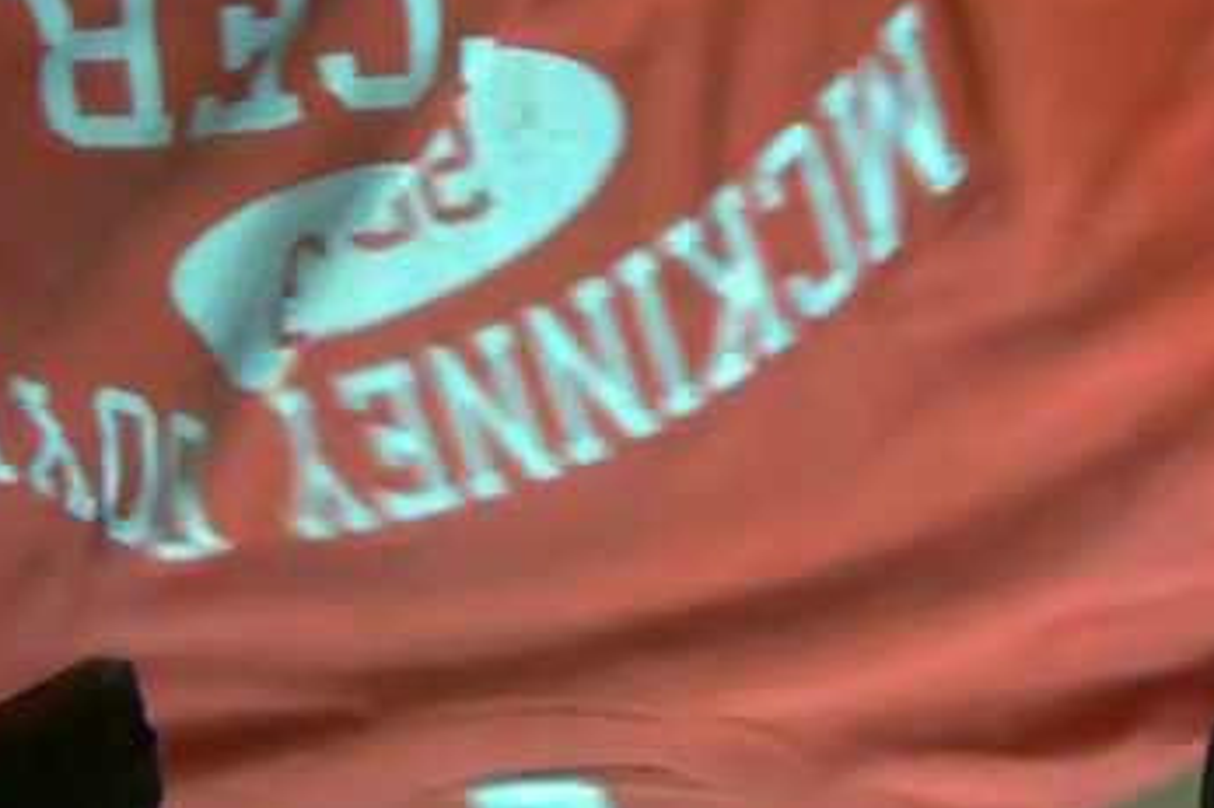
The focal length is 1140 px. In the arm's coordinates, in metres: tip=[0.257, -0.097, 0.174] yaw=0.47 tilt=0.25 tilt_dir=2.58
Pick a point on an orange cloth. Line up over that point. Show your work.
Orange cloth: at (683, 239)
Going straight down, the gripper lands at: (782, 291)
Gap right in the picture: about -0.024 m
Gap up in the picture: about 0.012 m
Picture right, in the arm's axes = (cos(yaw), sin(yaw)) = (cos(0.47), sin(0.47)) = (0.892, 0.453)
Picture up, in the arm's axes = (-sin(yaw), cos(yaw)) = (-0.453, 0.892)
Move = gap right * picture right + gap up * picture up = -0.024 * (0.892, 0.453) + 0.012 * (-0.453, 0.892) = (-0.027, 0.000) m
Target = tip + move = (0.257, -0.097) + (-0.027, 0.000) = (0.230, -0.097) m
Length of the move = sqrt((-0.027)^2 + 0.000^2) = 0.027 m
Lined up before the move (within 0.02 m)? 0.027 >= 0.02, so no
